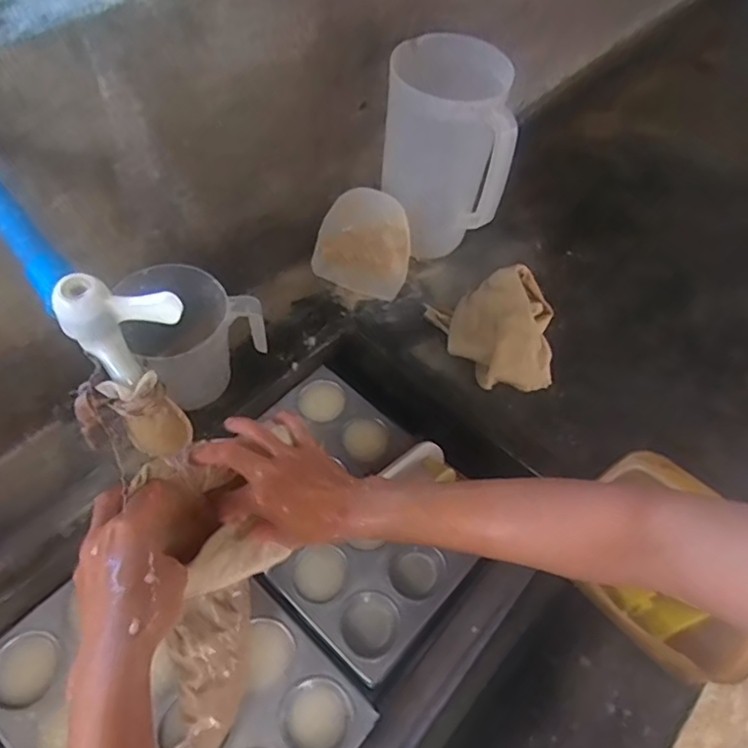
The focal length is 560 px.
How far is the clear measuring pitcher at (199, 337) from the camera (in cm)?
65.8
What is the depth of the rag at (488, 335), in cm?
73.4
